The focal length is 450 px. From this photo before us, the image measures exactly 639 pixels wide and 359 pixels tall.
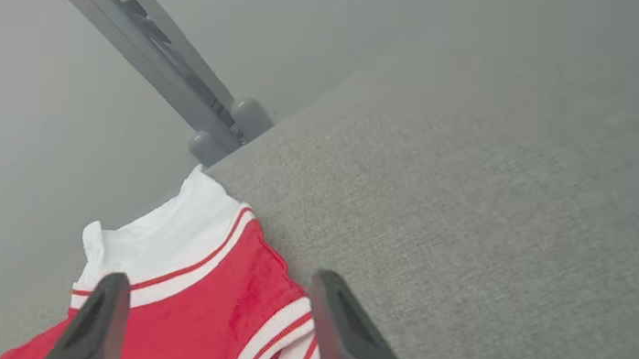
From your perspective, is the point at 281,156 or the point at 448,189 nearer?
the point at 448,189

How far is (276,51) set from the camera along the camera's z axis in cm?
58.4

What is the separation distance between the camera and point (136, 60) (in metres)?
0.536

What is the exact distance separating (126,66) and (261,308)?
1.433ft

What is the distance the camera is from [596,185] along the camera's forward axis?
0.629 ft

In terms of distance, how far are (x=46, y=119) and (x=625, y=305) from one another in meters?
0.597

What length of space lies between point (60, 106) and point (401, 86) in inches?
17.54

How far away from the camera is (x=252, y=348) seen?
0.625ft

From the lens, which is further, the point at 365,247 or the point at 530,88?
the point at 530,88

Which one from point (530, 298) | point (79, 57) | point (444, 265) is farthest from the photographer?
point (79, 57)

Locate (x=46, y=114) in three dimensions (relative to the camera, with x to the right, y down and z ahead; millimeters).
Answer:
(-345, -89, 536)

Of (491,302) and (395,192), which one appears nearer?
(491,302)

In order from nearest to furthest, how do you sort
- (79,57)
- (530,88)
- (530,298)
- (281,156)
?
(530,298) → (530,88) → (281,156) → (79,57)

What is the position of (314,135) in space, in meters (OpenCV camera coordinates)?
(-0.004, -0.027, 0.299)

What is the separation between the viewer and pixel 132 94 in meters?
0.557

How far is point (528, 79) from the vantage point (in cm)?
24.5

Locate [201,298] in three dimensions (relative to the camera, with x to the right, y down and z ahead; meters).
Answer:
(-0.062, 0.063, 0.230)

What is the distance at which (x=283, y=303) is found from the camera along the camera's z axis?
0.197 metres

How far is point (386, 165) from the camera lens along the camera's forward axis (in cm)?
24.7

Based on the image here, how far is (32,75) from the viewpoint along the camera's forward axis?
19.75 inches

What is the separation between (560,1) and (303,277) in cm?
19.5

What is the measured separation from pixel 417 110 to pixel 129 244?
200 millimetres

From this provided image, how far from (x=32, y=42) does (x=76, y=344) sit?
531 mm
